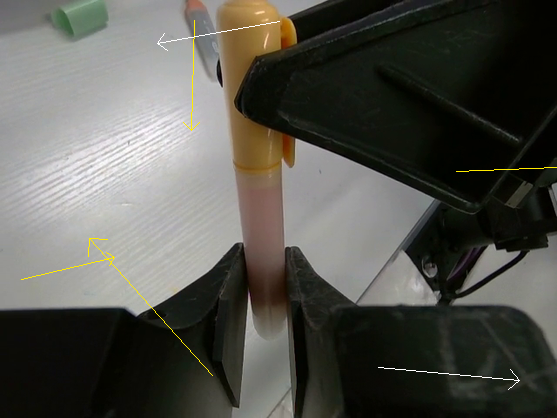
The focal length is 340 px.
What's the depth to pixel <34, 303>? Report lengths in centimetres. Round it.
24 cm

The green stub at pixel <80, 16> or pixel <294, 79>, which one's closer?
pixel <294, 79>

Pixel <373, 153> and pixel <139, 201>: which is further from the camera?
pixel <139, 201>

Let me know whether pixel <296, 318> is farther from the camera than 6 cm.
no

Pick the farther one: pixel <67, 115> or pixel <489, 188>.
pixel <67, 115>

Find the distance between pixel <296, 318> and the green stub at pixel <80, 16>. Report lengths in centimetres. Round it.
36 cm

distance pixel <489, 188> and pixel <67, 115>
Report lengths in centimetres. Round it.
31 cm

